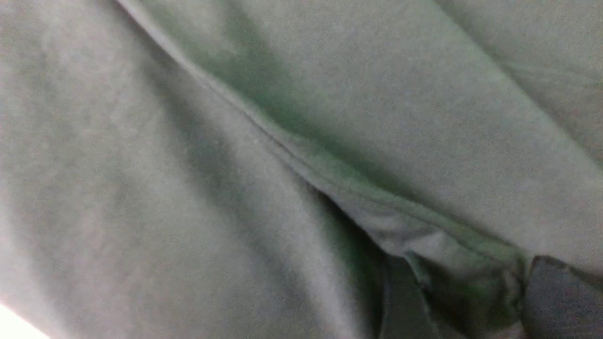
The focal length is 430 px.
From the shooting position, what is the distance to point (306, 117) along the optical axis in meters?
0.134
